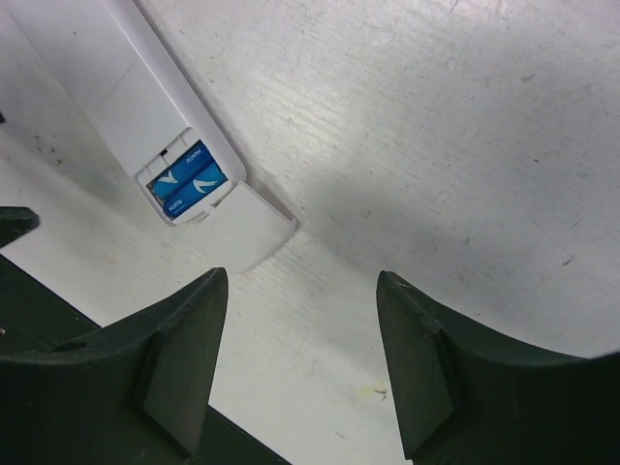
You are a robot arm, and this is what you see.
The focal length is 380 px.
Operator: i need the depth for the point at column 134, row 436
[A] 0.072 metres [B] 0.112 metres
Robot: A
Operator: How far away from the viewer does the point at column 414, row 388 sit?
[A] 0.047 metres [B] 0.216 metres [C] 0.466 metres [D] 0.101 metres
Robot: D
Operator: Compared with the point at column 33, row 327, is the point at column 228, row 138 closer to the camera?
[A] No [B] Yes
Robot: B
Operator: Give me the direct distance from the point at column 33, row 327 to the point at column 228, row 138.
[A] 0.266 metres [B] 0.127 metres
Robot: A
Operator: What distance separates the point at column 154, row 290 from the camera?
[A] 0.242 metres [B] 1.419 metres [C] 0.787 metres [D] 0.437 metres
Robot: A
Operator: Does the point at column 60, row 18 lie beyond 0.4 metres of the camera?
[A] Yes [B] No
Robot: B
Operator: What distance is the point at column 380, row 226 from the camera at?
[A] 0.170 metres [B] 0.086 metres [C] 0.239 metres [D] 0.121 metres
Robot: A
